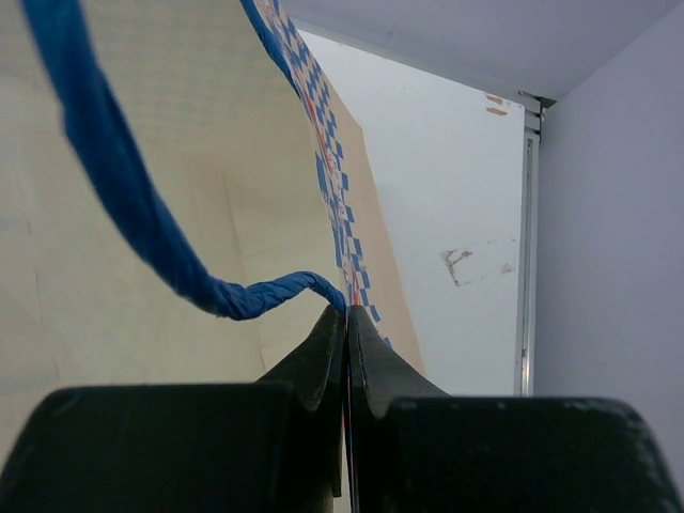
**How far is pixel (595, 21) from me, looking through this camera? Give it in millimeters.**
492 mm.

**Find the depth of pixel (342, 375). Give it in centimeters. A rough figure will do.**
9 cm.

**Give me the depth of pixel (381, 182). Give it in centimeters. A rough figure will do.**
51 cm.

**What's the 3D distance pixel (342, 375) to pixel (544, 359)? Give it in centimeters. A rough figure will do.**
51 cm.

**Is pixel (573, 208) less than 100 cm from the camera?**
Yes.

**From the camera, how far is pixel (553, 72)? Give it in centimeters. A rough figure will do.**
57 cm.

